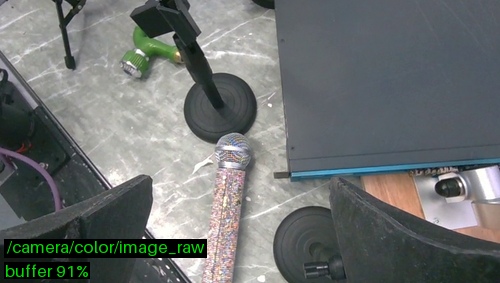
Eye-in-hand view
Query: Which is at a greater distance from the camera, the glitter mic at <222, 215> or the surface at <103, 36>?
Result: The surface at <103, 36>
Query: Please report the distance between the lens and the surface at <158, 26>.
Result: 26.5 centimeters
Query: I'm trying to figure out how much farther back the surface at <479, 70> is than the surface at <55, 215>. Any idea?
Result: 28.1 centimeters
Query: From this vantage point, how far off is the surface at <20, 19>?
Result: 55.5 centimeters
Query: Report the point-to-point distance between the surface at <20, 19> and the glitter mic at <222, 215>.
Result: 53.4 centimeters
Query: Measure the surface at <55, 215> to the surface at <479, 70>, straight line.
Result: 46.3 centimeters
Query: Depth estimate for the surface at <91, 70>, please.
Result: 50.9 centimeters
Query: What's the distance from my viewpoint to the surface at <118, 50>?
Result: 51.3 centimeters
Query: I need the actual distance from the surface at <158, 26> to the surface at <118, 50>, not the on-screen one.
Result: 29.1 centimeters
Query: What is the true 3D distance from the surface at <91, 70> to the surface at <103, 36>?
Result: 6.6 centimeters
